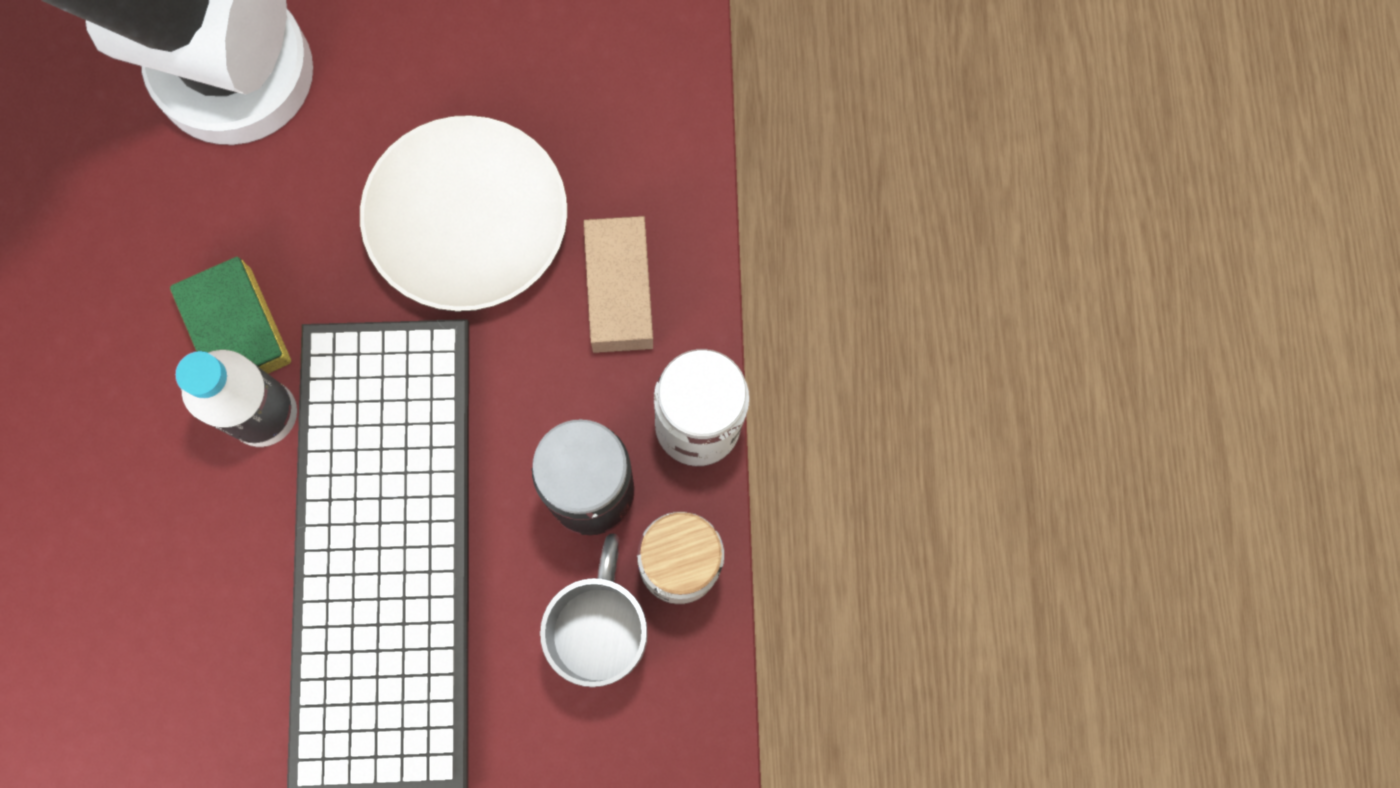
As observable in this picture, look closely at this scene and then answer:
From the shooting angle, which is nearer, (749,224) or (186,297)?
(186,297)

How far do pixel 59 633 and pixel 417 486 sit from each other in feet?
0.95

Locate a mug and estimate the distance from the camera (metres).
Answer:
(595, 627), 0.934 metres

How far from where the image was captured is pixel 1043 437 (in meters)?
1.88

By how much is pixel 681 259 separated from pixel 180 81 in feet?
1.40

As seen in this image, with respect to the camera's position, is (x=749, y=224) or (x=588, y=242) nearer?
(x=588, y=242)

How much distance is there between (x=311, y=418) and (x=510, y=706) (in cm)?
26.8

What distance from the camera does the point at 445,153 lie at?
1.00 m

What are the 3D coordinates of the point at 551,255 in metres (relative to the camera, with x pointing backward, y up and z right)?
(-0.963, 0.109, -0.116)

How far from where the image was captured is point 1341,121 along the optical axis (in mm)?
2002

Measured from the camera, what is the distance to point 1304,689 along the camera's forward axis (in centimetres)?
180.6

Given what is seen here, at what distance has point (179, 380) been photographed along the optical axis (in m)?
0.83

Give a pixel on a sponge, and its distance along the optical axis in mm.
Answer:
(230, 314), 950 mm

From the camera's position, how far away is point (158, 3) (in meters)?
0.81

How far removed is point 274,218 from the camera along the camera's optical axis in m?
1.00

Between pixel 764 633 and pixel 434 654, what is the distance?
947 millimetres

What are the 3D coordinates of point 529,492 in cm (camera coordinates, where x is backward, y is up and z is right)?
(-95.8, -7.7, -13.3)

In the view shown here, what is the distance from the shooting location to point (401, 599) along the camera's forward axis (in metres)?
0.92

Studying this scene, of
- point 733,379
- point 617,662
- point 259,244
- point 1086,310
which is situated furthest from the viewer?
point 1086,310
